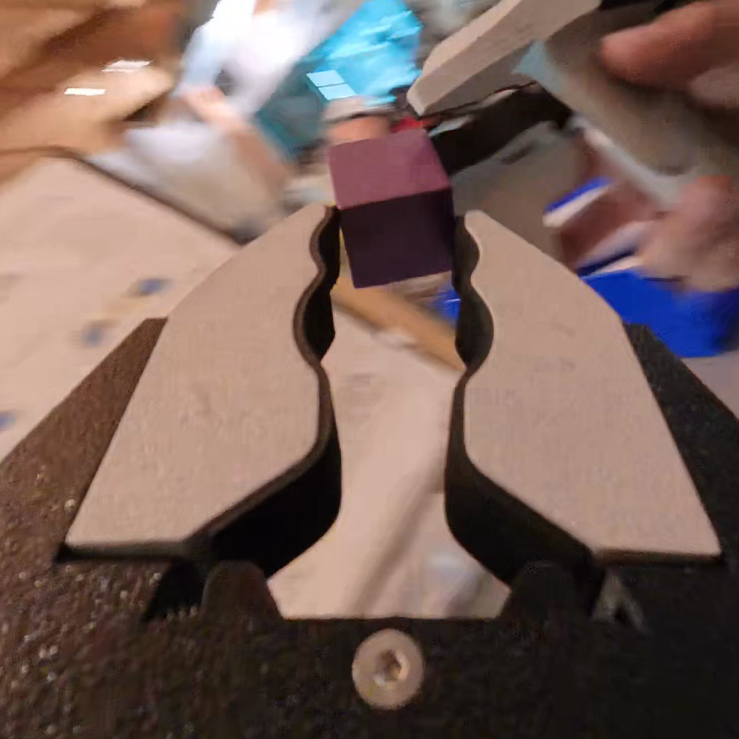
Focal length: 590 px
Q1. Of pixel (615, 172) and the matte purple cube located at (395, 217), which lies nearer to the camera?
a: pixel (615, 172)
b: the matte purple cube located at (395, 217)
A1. b

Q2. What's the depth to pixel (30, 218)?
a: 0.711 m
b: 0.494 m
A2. b

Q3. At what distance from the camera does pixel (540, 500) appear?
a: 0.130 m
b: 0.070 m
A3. b

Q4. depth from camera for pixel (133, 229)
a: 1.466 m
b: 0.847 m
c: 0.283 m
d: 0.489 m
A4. d

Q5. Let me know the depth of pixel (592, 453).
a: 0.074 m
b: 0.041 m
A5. a

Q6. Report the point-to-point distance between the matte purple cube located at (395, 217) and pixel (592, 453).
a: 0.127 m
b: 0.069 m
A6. b

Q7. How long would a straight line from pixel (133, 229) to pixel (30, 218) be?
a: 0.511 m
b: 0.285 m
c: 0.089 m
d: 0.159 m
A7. c

